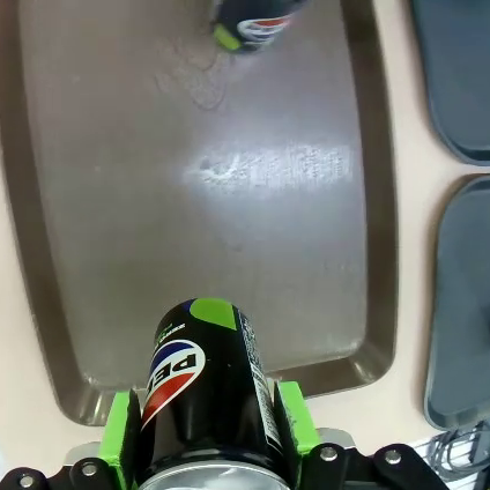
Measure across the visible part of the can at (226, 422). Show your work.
Physical span ≈ 4.5 cm
Opposite edges: (141, 422), (274, 422)
Apparent span = 274 - 141 = 133 px
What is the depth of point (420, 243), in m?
0.327
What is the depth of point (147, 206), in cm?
30.8
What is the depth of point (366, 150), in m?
0.296
